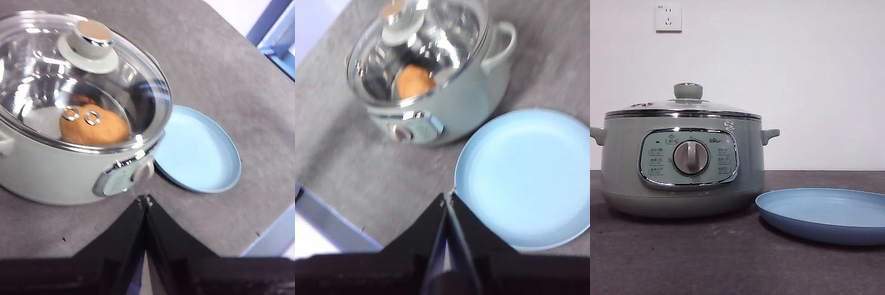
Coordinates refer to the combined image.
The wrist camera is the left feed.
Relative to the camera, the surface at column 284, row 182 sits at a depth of 59 cm.
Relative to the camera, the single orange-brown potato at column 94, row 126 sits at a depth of 34 cm.
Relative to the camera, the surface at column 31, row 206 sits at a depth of 36 cm.
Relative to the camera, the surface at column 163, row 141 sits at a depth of 52 cm.
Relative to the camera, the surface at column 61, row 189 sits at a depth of 31 cm.
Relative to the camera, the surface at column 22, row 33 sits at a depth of 36 cm.
